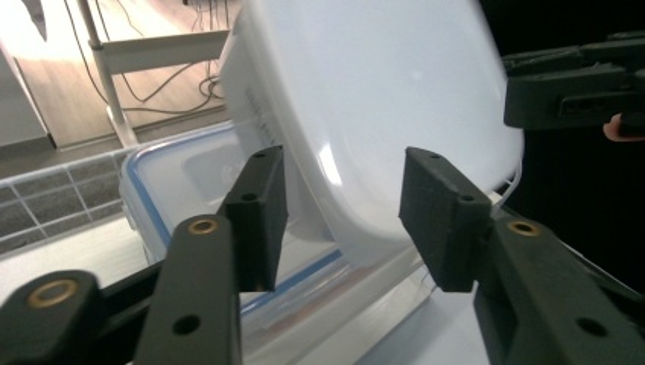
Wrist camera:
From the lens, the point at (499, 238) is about 67mm away.
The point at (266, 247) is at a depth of 81mm.
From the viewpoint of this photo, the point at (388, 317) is 409mm away.
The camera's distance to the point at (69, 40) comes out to 1907mm.
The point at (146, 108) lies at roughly 1704mm from the camera.
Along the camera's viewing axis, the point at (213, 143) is 218mm out.
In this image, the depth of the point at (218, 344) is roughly 45mm.
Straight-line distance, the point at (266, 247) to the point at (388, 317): 375mm.
